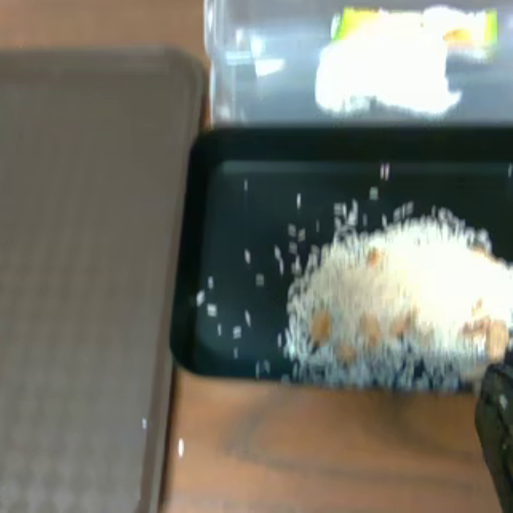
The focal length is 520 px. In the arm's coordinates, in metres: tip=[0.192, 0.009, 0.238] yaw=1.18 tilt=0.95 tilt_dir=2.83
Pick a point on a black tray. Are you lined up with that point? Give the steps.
Black tray: pixel (505, 174)
Spot straight below the gripper: (258, 485)
Gap right in the picture ≈ 0.195 m
Gap up in the picture ≈ 0.208 m
Picture right, in the arm's axes = (cos(yaw), sin(yaw)) = (cos(1.18), sin(1.18)) = (0.381, 0.925)
Picture up, in the arm's axes = (-sin(yaw), cos(yaw)) = (-0.925, 0.381)
Move = gap right × picture right + gap up × picture up = 0.195 × (0.381, 0.925) + 0.208 × (-0.925, 0.381) = (-0.118, 0.260) m
New position = tip + move = (0.192, 0.009) + (-0.118, 0.260) = (0.074, 0.269) m
Length of the move = √((-0.118)² + 0.260²) = 0.286 m
Lined up (within 0.02 m)? 0.286 ≥ 0.02, so no
